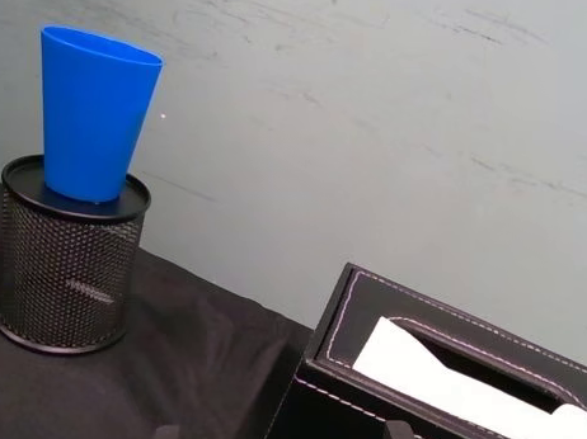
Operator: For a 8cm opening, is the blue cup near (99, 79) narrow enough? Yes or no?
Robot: yes
